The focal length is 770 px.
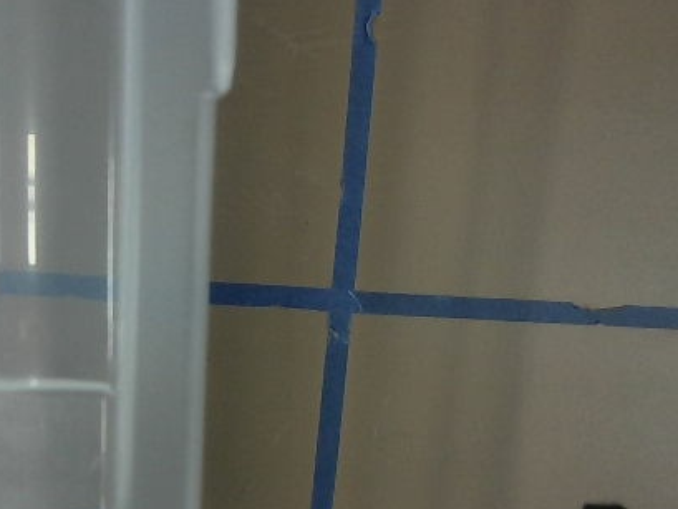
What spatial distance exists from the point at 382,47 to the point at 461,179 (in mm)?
65

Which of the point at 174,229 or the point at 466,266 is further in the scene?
the point at 466,266

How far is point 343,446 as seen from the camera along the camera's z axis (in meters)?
0.351

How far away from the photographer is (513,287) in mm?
345

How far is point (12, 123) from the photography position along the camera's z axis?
11.80 inches

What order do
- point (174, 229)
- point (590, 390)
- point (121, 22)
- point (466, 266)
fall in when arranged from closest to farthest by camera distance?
point (121, 22), point (174, 229), point (466, 266), point (590, 390)

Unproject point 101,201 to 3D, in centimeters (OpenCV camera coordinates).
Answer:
(-9.8, -2.2, 31.2)

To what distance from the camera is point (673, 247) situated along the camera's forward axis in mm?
351

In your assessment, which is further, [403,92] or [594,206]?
[594,206]

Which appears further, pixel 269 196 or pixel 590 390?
pixel 590 390

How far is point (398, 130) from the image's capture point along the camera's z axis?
322mm

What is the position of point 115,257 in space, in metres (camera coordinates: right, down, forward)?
(-0.094, 0.001, 0.317)

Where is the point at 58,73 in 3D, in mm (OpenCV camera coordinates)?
(-111, -72, 298)

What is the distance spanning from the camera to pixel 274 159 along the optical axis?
0.318 metres

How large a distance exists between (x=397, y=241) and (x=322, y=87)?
0.073m

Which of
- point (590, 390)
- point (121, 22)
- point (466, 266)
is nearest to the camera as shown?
point (121, 22)

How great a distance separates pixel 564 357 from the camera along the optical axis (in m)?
0.356

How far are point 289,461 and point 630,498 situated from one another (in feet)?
0.540

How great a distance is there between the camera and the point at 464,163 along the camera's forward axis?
12.95 inches

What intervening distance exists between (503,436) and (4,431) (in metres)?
0.223

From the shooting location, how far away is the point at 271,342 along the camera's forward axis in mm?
335

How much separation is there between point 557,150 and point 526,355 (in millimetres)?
92

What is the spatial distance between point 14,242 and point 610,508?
0.253 meters
